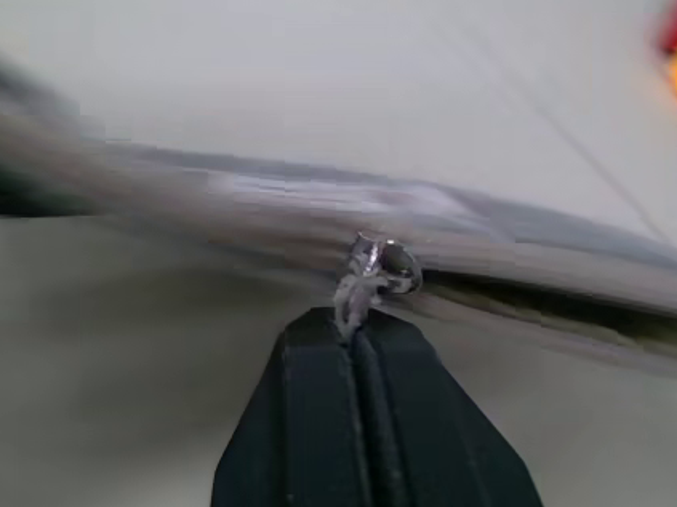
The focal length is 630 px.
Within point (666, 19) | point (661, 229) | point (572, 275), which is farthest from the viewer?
point (666, 19)

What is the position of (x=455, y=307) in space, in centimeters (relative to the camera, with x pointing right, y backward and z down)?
(1.7, -9.2, 0.8)

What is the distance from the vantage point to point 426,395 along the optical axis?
0.229 feet

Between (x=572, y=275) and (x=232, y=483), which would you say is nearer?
(x=232, y=483)

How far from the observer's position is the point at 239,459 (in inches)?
2.48

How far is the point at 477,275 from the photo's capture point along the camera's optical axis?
0.305 ft

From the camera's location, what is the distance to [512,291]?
3.69 inches

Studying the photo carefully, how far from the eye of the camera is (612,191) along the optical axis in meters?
0.290

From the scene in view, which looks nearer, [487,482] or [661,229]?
[487,482]

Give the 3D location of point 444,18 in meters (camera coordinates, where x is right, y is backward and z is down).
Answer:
(0.056, -0.353, -0.126)

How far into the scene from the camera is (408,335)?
0.261 ft

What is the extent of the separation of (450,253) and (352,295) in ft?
0.054

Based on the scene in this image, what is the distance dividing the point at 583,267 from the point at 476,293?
15 millimetres

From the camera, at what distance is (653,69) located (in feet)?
1.235

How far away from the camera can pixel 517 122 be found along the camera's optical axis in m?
0.306

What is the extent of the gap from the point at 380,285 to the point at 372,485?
31 millimetres

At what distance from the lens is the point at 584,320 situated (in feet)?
0.310

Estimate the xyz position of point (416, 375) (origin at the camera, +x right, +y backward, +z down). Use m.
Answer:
(0.009, -0.073, 0.014)

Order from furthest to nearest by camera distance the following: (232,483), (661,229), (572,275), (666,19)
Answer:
(666,19) > (661,229) > (572,275) > (232,483)

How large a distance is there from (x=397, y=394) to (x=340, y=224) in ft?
0.101

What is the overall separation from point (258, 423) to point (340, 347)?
0.050 feet
